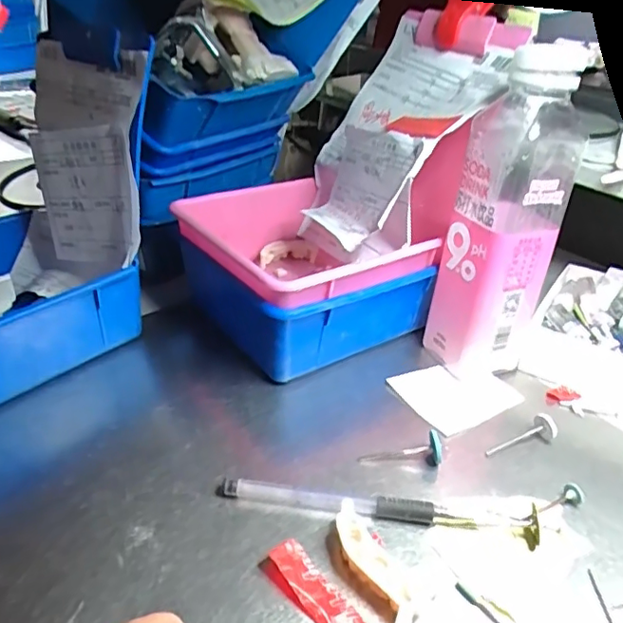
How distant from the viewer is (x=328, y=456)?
1.107 ft

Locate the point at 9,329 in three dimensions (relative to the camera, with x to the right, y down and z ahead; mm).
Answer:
(-183, 11, 347)

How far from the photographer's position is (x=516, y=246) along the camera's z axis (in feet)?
1.169

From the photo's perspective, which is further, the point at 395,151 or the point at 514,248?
the point at 395,151

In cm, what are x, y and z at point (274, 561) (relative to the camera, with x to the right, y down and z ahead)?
(-1.7, 11.9, 27.0)

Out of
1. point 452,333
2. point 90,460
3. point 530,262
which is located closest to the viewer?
point 90,460

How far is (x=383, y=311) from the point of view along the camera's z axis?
16.06 inches

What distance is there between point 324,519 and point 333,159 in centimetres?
30.1

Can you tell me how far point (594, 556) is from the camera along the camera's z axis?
11.28 inches

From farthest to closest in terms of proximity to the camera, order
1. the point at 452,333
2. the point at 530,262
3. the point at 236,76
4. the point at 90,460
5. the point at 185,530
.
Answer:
the point at 236,76 → the point at 452,333 → the point at 530,262 → the point at 90,460 → the point at 185,530

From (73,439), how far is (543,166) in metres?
0.329

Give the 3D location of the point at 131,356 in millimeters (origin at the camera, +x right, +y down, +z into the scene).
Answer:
(-131, 33, 416)

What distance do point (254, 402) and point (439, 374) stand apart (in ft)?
0.448

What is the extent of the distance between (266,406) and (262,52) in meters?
0.304

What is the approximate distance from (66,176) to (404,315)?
10.57 inches

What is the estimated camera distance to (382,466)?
13.00 inches

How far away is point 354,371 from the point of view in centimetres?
40.7

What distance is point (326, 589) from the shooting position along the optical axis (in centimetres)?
26.4

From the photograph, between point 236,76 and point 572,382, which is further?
point 236,76

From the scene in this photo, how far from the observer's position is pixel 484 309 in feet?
1.243

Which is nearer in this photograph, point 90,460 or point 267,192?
point 90,460

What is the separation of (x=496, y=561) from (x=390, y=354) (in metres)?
0.177

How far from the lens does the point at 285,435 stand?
0.353 metres
